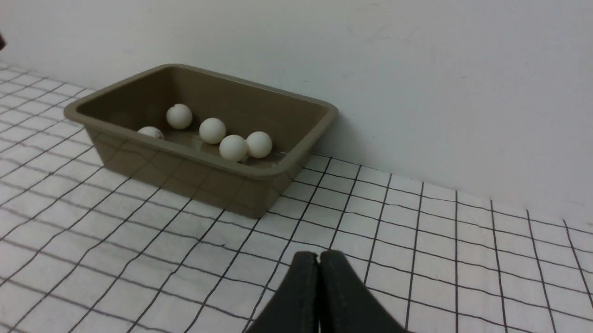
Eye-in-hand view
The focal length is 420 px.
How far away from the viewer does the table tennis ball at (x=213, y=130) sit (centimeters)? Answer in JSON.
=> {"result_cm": 64.0}
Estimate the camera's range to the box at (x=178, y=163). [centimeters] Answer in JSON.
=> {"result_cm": 49.5}
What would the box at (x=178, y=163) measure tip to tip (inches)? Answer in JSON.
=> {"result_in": 12.0}
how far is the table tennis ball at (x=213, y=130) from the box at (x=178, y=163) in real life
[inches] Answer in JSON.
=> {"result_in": 6.1}
